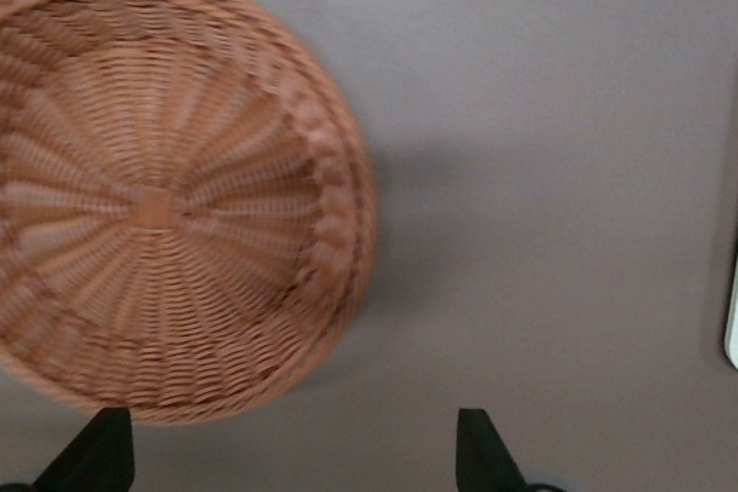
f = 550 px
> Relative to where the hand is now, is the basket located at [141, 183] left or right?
left
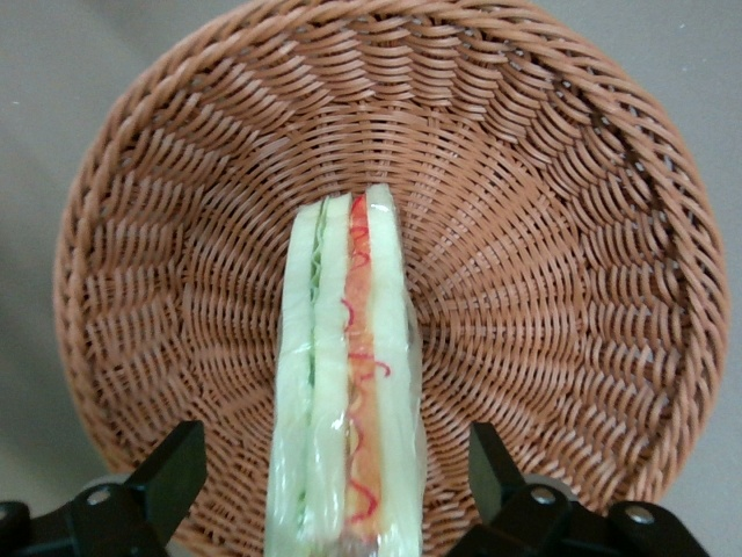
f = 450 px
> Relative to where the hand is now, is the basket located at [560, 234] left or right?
right
